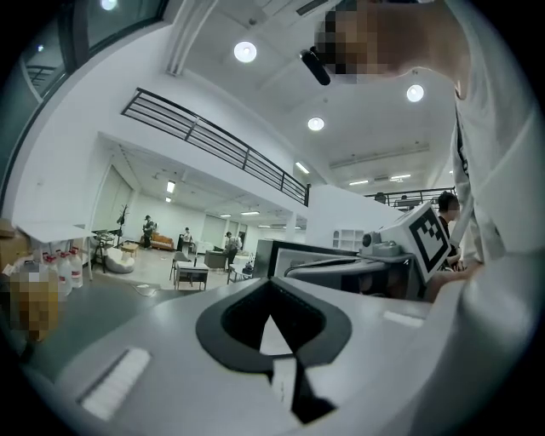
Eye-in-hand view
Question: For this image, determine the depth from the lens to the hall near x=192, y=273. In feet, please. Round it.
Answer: 8 feet

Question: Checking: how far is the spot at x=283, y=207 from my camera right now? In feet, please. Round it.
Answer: 13 feet

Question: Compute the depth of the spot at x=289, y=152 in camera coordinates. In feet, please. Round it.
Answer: 16 feet

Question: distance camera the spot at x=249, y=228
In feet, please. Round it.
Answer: 23 feet

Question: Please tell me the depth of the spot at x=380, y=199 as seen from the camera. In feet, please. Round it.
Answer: 14 feet

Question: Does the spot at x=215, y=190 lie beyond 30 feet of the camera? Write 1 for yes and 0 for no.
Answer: 0

